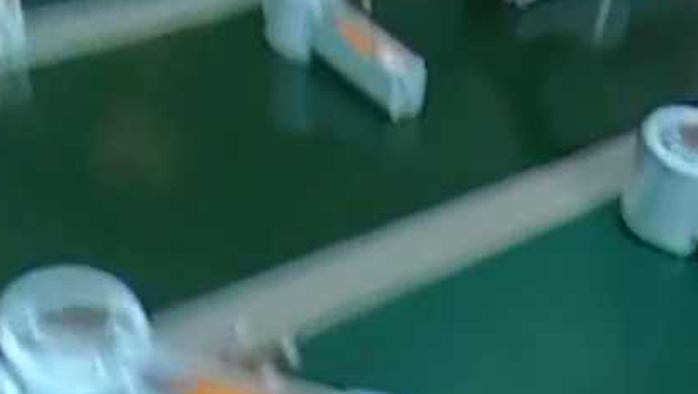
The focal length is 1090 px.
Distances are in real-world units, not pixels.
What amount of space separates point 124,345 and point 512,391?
0.711 ft

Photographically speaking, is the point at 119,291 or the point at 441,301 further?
the point at 441,301

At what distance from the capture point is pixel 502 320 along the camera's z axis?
0.548 m

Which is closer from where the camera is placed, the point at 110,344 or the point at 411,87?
the point at 110,344

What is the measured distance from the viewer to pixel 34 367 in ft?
1.328

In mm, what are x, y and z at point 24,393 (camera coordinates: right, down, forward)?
(-119, 72, 398)

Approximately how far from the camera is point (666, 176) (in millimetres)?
580

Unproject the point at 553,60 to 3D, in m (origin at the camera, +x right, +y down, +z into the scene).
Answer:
(0.200, -0.134, 1.066)

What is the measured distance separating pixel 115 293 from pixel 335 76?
13.84 inches

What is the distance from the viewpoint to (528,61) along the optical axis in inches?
41.15

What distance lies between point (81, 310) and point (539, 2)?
61.3 centimetres

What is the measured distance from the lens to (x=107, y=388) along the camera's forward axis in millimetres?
415

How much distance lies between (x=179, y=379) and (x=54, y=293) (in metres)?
0.060

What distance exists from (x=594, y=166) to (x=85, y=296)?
343 millimetres

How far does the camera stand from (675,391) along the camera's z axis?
547mm

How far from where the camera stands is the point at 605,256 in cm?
57.8

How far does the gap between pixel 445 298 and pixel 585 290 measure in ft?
0.236

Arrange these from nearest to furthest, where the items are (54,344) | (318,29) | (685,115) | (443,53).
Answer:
(54,344) → (685,115) → (318,29) → (443,53)

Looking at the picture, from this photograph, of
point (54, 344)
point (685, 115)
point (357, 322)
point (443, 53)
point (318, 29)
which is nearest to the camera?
point (54, 344)

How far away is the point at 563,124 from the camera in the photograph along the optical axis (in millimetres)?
1208

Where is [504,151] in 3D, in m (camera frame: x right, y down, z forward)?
(0.170, -0.050, 1.193)

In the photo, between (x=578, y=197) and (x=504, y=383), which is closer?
(x=504, y=383)

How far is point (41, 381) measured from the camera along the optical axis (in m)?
0.404
